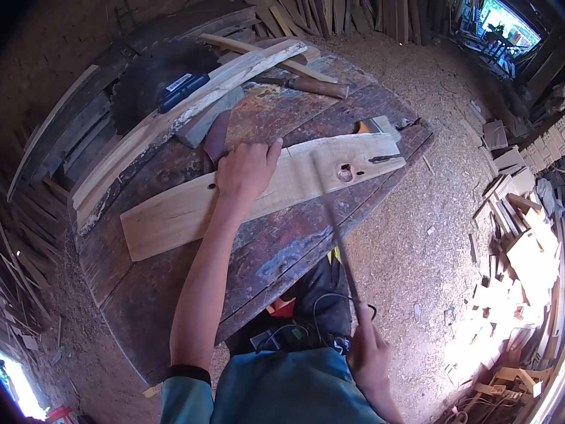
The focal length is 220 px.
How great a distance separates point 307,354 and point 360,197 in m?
0.30

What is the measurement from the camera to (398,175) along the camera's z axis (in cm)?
35.0

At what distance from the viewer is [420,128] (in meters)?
0.39

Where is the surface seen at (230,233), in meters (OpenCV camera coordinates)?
(-0.063, 0.026, 0.257)

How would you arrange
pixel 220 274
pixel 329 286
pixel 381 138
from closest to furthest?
1. pixel 220 274
2. pixel 381 138
3. pixel 329 286

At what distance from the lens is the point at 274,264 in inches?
12.20

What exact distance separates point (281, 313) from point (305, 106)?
19.66 inches

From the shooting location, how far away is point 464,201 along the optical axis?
3.656ft

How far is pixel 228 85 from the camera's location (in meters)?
0.35

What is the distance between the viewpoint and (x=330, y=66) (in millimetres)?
447

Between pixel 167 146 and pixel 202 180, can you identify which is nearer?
pixel 202 180

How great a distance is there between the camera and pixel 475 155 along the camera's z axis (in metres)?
1.23

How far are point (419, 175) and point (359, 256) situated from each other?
0.65m

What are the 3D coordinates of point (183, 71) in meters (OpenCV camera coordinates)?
(-0.211, -0.294, 0.351)

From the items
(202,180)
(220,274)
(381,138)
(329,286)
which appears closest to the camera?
(220,274)

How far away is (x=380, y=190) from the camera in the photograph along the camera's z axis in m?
0.34

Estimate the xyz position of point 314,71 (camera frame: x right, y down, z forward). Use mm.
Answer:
(72, -333, 433)

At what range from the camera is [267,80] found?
0.42 meters

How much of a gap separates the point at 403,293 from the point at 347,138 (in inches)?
38.50

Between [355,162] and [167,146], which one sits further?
[167,146]

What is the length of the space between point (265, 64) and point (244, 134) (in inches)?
6.13

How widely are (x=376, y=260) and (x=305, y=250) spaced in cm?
83.6
